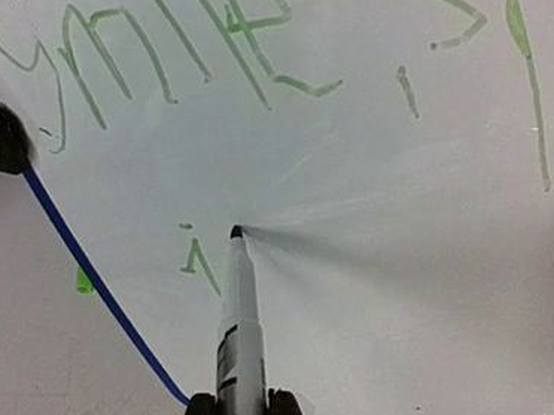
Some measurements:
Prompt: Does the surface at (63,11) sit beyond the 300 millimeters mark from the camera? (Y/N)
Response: N.

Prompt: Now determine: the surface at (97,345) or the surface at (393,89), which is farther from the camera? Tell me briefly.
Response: The surface at (97,345), I'd say.

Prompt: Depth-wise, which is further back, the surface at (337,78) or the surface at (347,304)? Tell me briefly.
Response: The surface at (347,304) is further.

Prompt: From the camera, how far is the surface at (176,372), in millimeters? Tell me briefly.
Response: 209 millimeters.

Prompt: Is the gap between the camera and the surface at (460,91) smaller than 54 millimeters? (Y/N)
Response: N.

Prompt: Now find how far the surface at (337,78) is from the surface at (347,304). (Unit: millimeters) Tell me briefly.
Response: Just about 70 millimeters.

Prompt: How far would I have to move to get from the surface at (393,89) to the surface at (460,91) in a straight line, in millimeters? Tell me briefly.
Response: Straight line: 14 millimeters.

